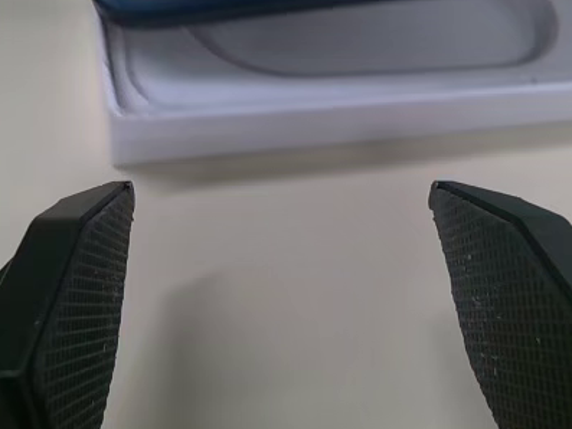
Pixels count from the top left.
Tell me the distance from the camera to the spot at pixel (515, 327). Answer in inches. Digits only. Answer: 3.1
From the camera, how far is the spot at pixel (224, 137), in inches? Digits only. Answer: 5.7
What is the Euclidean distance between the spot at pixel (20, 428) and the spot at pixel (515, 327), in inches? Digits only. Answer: 2.4
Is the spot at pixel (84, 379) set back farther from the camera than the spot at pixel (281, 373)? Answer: no
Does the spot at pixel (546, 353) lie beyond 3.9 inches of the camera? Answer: no
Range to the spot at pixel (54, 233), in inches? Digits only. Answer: 2.8
